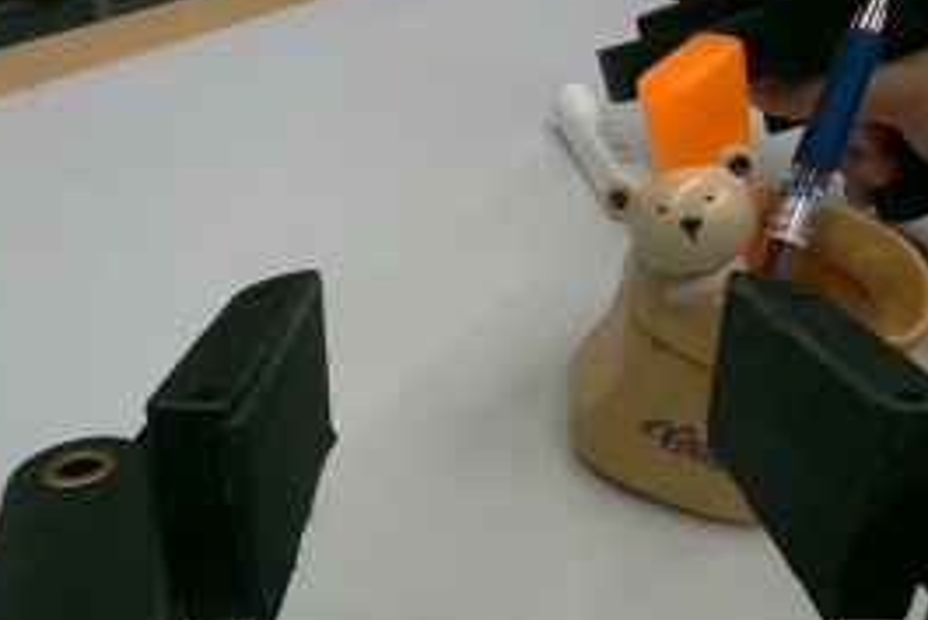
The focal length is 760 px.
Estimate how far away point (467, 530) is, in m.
0.22
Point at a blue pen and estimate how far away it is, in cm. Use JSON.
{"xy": [859, 50], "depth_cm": 20.1}
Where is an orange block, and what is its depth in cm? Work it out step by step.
Pixel: (695, 85)
Edge pixels: (644, 108), (744, 92)
Size in the image = √((744 - 644)² + (108 - 92)²) = 101 px
Actual size ≈ 2.4 cm
Depth = focal length · actual size / size in the image = 760 · 2.4 / 101 = 18.1 cm
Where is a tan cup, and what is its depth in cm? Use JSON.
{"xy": [646, 355], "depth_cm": 20.1}
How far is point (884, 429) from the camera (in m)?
0.07
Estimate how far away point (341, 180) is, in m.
0.35
